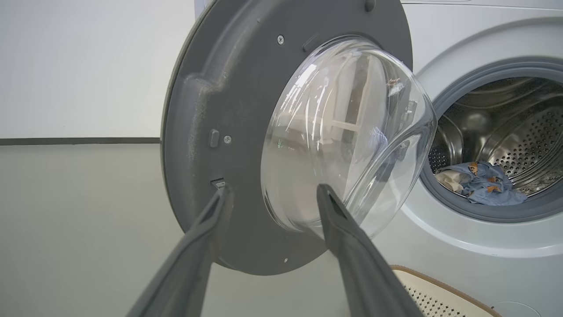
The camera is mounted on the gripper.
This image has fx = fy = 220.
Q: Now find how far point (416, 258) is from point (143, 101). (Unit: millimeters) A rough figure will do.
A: 1456 millimeters
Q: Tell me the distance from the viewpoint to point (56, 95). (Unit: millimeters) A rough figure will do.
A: 1089 millimeters
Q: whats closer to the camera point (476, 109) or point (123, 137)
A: Point (476, 109)
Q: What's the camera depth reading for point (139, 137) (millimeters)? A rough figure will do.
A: 1298 millimeters
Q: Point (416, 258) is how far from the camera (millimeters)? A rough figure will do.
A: 532 millimeters
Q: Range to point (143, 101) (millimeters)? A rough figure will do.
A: 1226 millimeters
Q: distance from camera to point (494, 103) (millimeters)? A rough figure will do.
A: 573 millimeters
